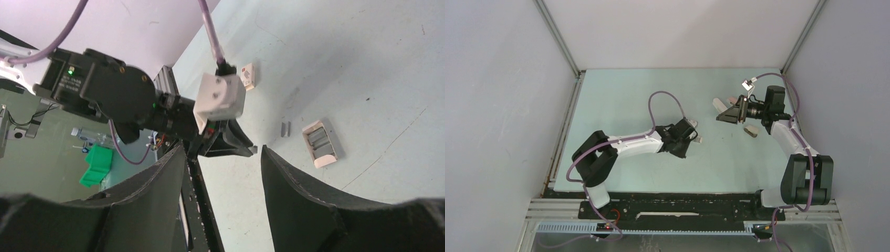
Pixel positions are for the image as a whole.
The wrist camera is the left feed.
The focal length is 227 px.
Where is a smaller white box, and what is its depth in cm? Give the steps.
Pixel: (248, 75)
Edges: (247, 64), (247, 90)
Size in pixels = 90 − 64 = 26 px
Actual size ≈ 5.7 cm
Depth = focal length × actual size ÷ size in pixels = 227 × 5.7 ÷ 26 = 49.8 cm
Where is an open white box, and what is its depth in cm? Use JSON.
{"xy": [320, 142], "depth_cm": 32.3}
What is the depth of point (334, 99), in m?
0.334
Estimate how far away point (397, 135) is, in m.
0.262
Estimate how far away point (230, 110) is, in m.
0.235
